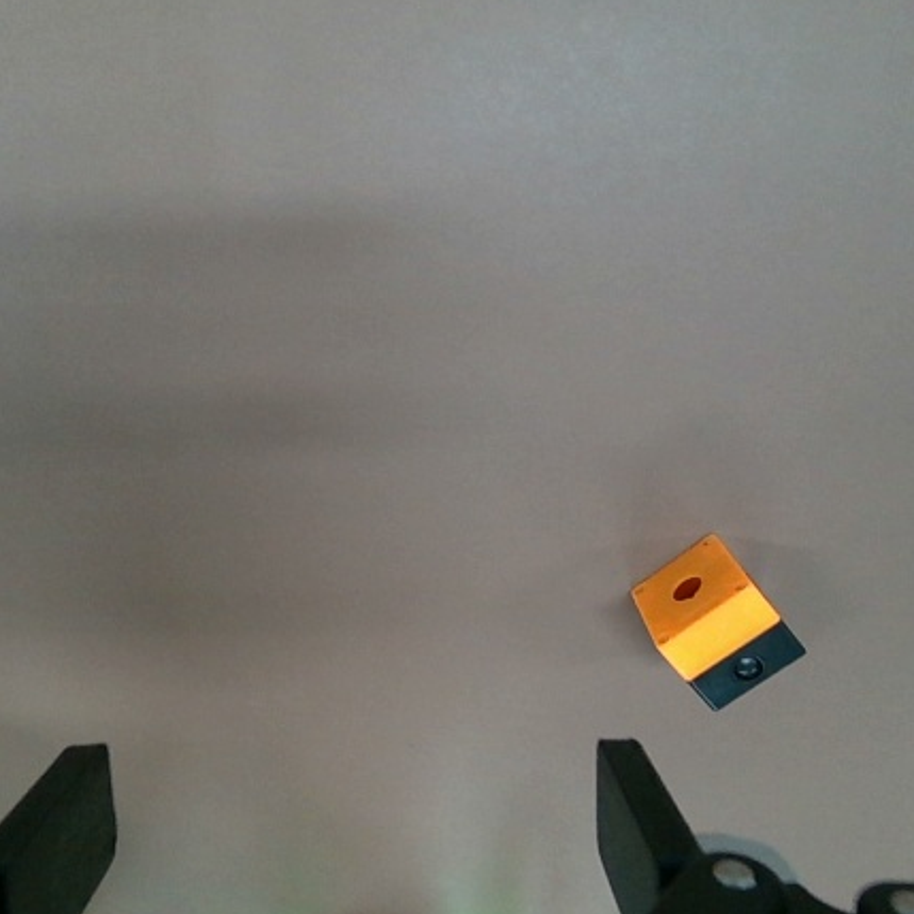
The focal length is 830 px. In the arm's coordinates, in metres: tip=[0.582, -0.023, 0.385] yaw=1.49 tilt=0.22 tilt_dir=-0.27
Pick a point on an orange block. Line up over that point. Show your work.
Orange block: pixel (702, 618)
Going straight down, the gripper lands at: (411, 351)
Offset right in the picture ≈ 0.182 m
Offset up in the picture ≈ -0.156 m
Picture right, in the arm's axes = (cos(yaw), sin(yaw)) = (cos(1.49), sin(1.49)) = (0.081, 0.997)
Picture up, in the arm's axes = (-sin(yaw), cos(yaw)) = (-0.997, 0.081)
Move = offset right × picture right + offset up × picture up = 0.182 × (0.081, 0.997) + (-0.156) × (-0.997, 0.081) = (0.170, 0.169) m
Goal = tip + move = (0.582, -0.023) + (0.170, 0.169) = (0.752, 0.146) m
Length of the move = √(0.170² + 0.169²) = 0.240 m
Lined up to begin with (within 0.02 m)? 0.240 ≥ 0.02, so no
